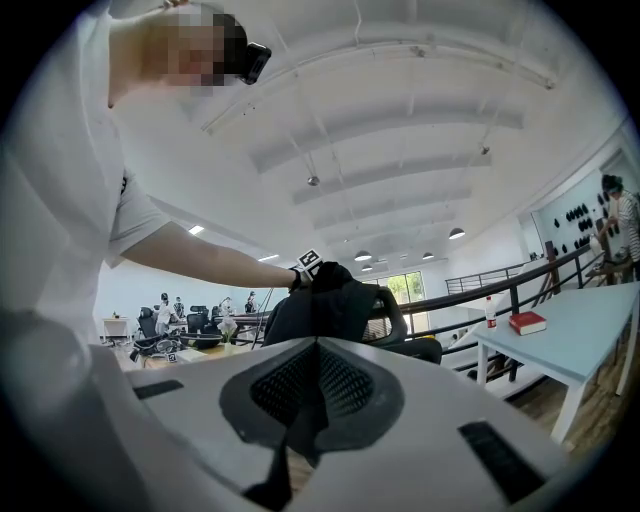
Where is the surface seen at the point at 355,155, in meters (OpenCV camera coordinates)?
(0.707, -2.006, 2.536)

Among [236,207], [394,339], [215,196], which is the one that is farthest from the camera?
[236,207]

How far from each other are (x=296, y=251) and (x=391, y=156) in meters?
3.04

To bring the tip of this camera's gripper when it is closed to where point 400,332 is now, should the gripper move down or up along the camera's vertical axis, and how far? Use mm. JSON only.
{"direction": "down", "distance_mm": 130}

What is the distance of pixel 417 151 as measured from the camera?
93.67 inches

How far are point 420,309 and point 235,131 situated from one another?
2978mm

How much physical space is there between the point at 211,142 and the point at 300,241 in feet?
9.64

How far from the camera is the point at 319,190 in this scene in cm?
342.7

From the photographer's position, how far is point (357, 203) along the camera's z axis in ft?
13.34

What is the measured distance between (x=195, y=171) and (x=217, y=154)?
50.6cm

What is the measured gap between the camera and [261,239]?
8.381 ft

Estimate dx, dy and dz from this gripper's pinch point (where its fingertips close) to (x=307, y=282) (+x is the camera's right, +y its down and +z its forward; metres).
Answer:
(-0.025, 0.011, 0.319)

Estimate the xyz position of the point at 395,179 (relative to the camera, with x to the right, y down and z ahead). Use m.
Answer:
(1.837, -1.923, 3.154)

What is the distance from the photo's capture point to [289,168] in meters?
2.67

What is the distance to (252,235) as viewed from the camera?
2344 millimetres

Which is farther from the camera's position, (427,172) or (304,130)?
(427,172)

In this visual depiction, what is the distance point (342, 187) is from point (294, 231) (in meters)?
1.58

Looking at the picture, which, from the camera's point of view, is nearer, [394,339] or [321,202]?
[394,339]

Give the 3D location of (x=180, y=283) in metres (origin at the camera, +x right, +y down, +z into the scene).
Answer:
(-4.886, 0.837, 4.244)

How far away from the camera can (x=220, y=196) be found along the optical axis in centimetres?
176.2

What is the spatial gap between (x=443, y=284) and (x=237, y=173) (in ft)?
28.45

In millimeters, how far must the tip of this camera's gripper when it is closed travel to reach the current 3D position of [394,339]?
328

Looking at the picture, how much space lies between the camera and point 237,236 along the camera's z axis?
2.14 m

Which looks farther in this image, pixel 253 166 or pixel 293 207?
pixel 293 207

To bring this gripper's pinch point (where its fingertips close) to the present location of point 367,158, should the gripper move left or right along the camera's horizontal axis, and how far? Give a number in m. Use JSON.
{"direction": "right", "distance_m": 0.980}

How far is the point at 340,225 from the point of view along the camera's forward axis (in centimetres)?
492.9

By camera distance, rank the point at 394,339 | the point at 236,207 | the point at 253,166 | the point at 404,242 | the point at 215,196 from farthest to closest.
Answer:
1. the point at 404,242
2. the point at 253,166
3. the point at 236,207
4. the point at 215,196
5. the point at 394,339
